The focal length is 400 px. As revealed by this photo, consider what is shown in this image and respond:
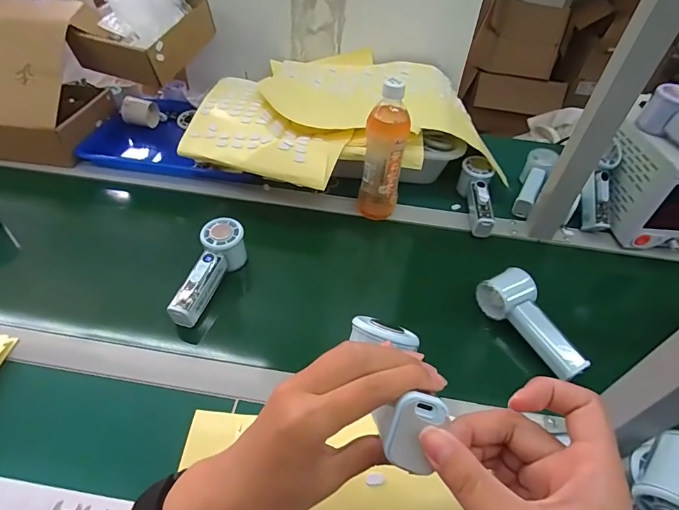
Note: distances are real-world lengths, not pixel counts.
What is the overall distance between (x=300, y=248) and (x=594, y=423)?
23.04 inches

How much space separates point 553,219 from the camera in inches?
24.49

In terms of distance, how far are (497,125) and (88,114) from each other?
6.627 ft

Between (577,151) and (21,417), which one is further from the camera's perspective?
(577,151)

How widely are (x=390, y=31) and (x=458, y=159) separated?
0.30 m

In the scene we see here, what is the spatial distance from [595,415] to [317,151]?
0.51m

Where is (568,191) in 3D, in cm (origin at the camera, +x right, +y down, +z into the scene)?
(33.3, -9.2, 58.1)

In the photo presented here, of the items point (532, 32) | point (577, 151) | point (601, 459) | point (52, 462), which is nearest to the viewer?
point (601, 459)

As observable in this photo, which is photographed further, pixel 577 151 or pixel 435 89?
pixel 435 89

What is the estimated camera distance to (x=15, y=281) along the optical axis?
3.001ft

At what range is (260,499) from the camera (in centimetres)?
22.1

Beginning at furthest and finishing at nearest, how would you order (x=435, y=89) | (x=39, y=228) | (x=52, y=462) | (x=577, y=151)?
(x=39, y=228) → (x=435, y=89) → (x=577, y=151) → (x=52, y=462)

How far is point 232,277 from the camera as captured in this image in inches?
22.92

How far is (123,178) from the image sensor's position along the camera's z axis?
2.277 ft

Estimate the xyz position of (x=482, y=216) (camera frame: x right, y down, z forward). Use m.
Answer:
(0.233, -0.063, 0.649)

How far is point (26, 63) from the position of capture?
66.1 cm

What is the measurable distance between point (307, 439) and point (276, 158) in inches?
18.54

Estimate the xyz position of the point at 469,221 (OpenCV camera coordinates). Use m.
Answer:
(0.220, -0.057, 0.675)

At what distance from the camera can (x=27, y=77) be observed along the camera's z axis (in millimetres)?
670

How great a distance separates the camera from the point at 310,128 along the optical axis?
743 millimetres

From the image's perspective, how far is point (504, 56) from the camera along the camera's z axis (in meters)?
2.10

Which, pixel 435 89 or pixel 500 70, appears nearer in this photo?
pixel 435 89

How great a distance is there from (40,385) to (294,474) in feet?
1.34
